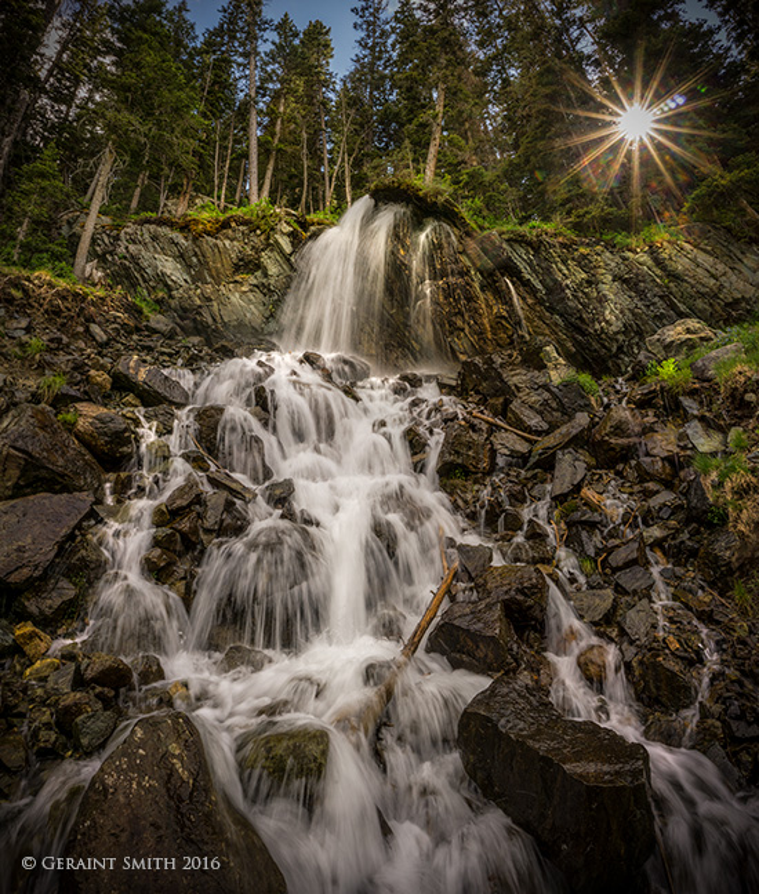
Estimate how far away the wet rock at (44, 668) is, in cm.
396.5
